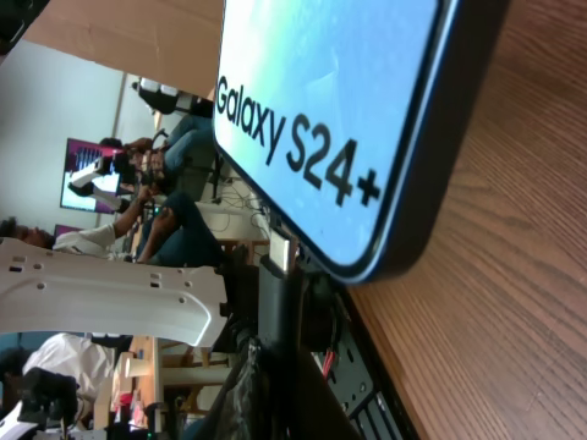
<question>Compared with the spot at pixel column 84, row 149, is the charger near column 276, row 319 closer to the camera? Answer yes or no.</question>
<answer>Yes.</answer>
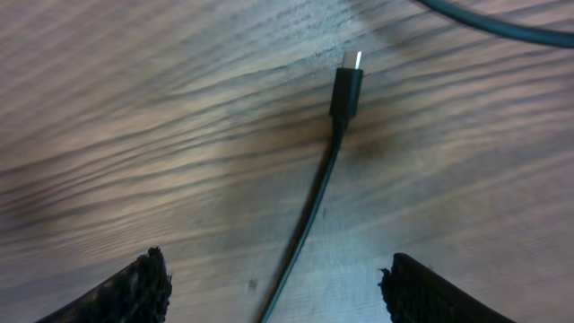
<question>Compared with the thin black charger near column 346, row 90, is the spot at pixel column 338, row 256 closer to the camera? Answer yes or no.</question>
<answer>No.</answer>
